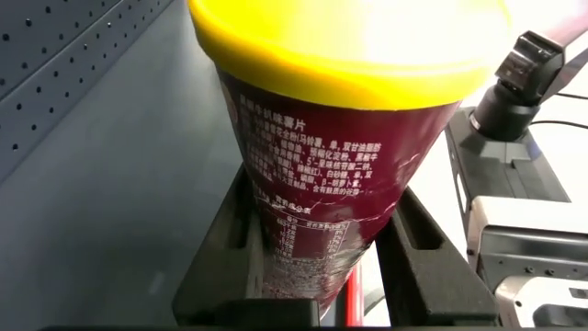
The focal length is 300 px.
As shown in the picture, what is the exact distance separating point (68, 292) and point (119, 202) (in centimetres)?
7.3

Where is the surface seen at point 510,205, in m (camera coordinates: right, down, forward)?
(0.304, 0.047, 0.416)

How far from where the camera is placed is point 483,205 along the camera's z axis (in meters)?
0.413

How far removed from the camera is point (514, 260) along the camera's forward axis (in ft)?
1.294

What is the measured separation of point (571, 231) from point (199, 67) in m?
0.530

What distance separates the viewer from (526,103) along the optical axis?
443 mm

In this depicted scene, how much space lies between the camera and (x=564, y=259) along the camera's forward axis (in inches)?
15.48

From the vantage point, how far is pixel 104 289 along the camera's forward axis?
0.208 metres

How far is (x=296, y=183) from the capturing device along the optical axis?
6.4 cm

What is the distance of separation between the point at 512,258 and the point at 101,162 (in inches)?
19.56

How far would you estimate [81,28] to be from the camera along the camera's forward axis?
0.990 ft

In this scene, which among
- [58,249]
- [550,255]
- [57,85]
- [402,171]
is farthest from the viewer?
[550,255]

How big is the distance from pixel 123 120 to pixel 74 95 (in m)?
0.054

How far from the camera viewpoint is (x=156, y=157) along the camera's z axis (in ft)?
0.932

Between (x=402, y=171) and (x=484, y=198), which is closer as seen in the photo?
(x=402, y=171)

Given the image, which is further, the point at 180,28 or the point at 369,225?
the point at 180,28

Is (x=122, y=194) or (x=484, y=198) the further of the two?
(x=484, y=198)

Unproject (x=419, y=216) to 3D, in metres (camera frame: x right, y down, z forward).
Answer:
(0.038, 0.013, 0.089)

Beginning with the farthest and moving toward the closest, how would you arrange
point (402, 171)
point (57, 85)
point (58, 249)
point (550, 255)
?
point (550, 255)
point (57, 85)
point (58, 249)
point (402, 171)

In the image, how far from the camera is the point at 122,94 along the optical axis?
1.096ft

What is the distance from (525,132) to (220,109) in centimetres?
48.8

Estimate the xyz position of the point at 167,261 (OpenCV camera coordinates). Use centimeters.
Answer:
(-9.2, 6.7, 22.4)

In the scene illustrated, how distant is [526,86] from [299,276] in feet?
1.584
